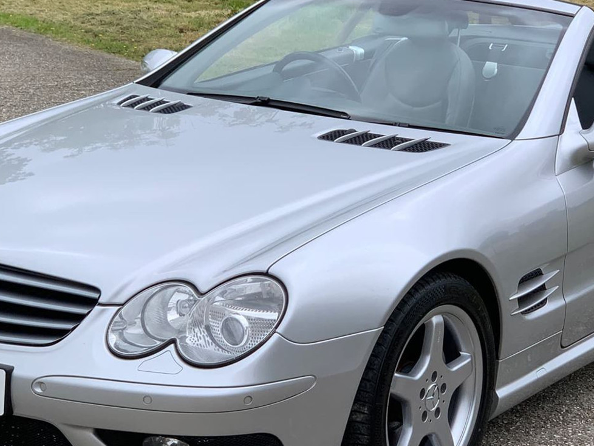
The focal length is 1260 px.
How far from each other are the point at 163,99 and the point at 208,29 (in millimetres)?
8863

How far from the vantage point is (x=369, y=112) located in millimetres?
4256

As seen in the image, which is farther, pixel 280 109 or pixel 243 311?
pixel 280 109

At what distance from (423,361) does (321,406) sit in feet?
1.41

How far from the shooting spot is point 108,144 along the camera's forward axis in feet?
13.2

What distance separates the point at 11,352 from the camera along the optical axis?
121 inches

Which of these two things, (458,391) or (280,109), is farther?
(280,109)

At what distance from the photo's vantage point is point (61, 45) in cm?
1251

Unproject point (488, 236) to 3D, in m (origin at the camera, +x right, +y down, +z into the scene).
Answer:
(0.54, 0.04, 3.55)

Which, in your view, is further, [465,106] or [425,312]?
[465,106]

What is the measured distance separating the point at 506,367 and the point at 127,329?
49.8 inches

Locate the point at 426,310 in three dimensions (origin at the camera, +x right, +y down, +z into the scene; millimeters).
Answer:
(340, 229, 3326)

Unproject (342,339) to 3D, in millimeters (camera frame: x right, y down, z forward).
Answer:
(112, 287, 3120)

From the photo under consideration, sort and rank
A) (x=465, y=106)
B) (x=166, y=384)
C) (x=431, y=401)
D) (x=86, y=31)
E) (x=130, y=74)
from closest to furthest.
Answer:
(x=166, y=384) < (x=431, y=401) < (x=465, y=106) < (x=130, y=74) < (x=86, y=31)

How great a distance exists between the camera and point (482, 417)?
144 inches

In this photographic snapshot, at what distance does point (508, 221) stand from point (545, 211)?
208 mm

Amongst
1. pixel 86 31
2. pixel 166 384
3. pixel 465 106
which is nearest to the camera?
pixel 166 384

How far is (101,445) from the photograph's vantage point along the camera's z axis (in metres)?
3.05

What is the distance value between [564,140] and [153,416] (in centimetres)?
172

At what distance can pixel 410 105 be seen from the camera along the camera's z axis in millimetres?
4270

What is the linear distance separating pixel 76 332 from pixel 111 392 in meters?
0.19

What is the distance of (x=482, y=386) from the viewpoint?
364 centimetres

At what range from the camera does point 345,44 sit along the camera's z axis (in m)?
4.80
